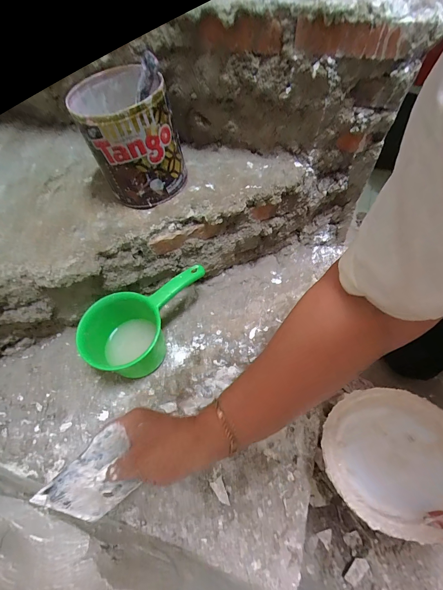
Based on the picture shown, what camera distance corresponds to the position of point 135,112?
0.36m

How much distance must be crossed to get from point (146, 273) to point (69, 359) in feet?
0.79

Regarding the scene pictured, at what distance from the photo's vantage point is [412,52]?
0.38m

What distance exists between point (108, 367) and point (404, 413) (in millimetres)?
449

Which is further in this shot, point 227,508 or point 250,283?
point 250,283

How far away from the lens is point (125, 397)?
1.768ft

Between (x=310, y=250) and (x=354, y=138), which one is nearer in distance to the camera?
(x=354, y=138)

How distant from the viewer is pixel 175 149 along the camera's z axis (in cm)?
46.0

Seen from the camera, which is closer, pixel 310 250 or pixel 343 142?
pixel 343 142

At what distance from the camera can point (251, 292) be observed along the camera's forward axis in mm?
649

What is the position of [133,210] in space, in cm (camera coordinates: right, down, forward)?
(-15.8, -15.1, 50.3)

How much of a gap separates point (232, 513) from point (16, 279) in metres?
0.50

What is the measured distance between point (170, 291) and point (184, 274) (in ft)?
0.14

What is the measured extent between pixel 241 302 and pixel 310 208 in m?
0.25

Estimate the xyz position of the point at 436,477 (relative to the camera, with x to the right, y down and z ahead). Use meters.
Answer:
(0.265, 0.227, 0.348)

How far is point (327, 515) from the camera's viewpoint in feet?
1.99

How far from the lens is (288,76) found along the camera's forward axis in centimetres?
43.2

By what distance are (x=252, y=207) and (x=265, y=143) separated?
4.96 inches

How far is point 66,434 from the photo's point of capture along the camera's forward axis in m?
0.51

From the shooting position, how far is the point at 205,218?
0.49 metres

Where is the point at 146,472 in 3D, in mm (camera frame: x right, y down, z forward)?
(-64, 154, 243)

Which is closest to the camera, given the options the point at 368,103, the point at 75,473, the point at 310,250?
the point at 75,473

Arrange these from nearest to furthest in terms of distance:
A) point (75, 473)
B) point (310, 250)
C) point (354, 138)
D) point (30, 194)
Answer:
point (75, 473)
point (354, 138)
point (30, 194)
point (310, 250)
